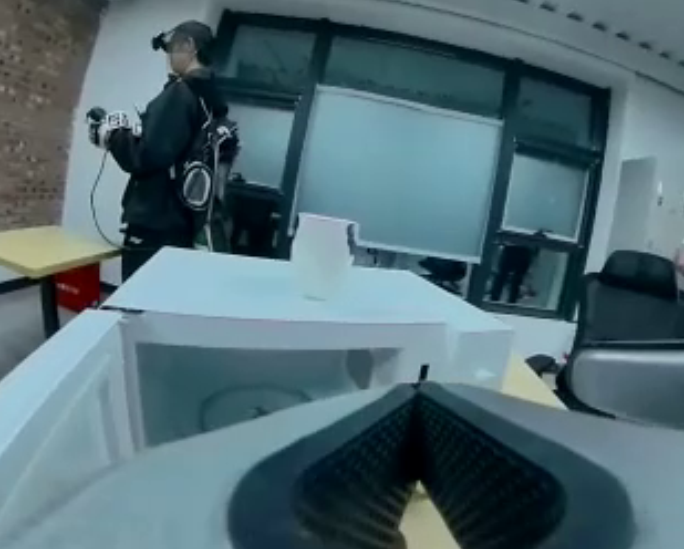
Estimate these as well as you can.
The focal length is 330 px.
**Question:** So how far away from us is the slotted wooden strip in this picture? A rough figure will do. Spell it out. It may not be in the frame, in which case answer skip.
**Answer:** skip

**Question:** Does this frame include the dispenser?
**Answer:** No.

**Question:** If I'm looking through this camera, how far away is the spot at pixel 348,142? A rough figure will do. Spell it out.
**Answer:** Two hundred forty-three centimetres.

**Question:** How much is the distance from the cup at 324,255 to the spot at pixel 563,184? A rough figure will do. Spell it out. It may not be in the frame, in which case answer skip.
**Answer:** Two hundred seventy-nine centimetres.

**Question:** Point to the open microwave. It may not be in the frame, in which case answer skip.
**Answer:** 277,364

**Question:** Where in the image can you see the person? It may not be in the frame, in which case answer skip.
**Answer:** 178,138

